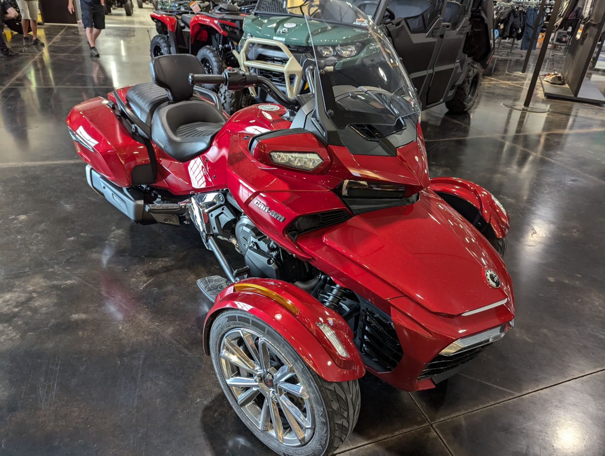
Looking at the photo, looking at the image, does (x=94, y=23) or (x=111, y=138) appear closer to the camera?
(x=111, y=138)

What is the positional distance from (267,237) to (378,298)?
2.00ft

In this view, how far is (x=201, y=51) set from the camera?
566cm

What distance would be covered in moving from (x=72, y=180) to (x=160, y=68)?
1.56 meters

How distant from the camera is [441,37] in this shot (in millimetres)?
5137

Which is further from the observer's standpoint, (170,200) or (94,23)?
(94,23)

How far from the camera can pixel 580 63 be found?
26.5ft

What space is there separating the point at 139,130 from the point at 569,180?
412 cm

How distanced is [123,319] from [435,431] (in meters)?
1.59

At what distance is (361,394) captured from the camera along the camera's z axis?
195cm

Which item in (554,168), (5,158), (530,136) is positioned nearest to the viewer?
(5,158)

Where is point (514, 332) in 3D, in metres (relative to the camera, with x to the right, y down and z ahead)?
(1.17, 0.57, 2.37)

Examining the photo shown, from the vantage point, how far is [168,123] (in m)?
2.56

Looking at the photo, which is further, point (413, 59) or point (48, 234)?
point (413, 59)

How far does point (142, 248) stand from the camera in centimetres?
282

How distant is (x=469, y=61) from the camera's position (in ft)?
19.6

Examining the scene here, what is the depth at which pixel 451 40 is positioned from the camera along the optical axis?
17.5 feet

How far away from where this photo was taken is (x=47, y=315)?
2.22m

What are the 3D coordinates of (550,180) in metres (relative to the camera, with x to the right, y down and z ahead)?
(2.49, -0.47, 4.34)

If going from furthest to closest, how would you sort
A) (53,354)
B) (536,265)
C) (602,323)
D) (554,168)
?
1. (554,168)
2. (536,265)
3. (602,323)
4. (53,354)

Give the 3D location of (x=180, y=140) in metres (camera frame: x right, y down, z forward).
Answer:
(-0.69, -0.50, 2.44)

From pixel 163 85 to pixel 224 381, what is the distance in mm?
1792

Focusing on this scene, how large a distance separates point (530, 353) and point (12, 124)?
517 centimetres
